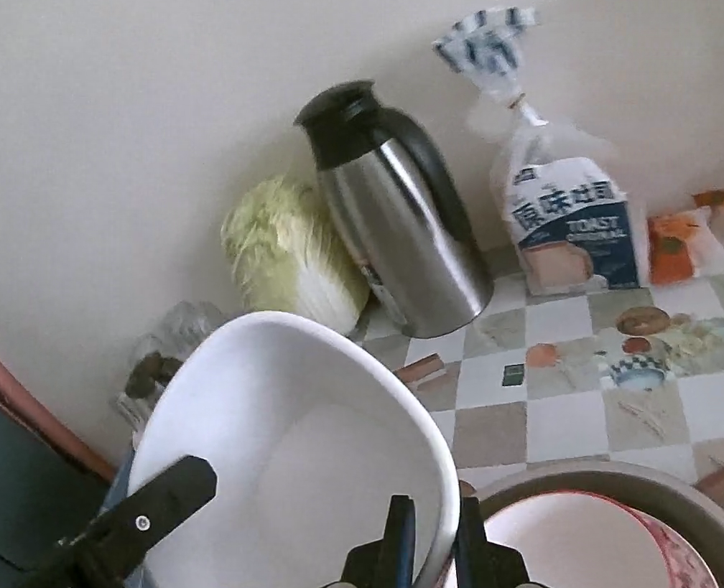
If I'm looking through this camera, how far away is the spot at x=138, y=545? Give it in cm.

11.2 centimetres

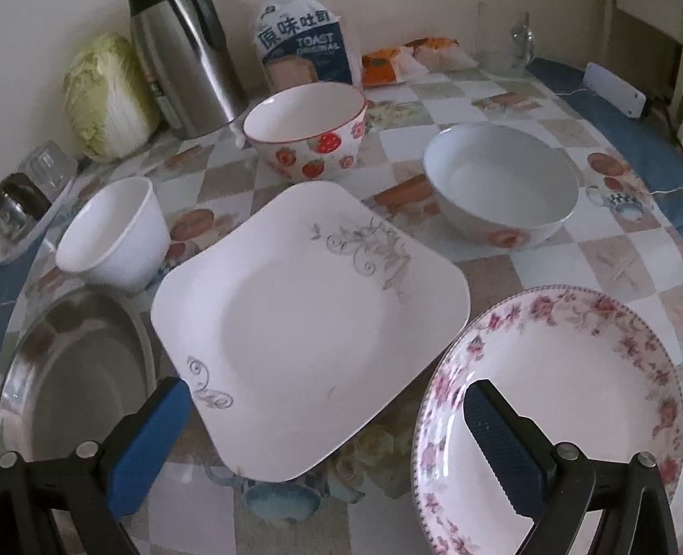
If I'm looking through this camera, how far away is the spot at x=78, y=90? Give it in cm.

29.8 centimetres

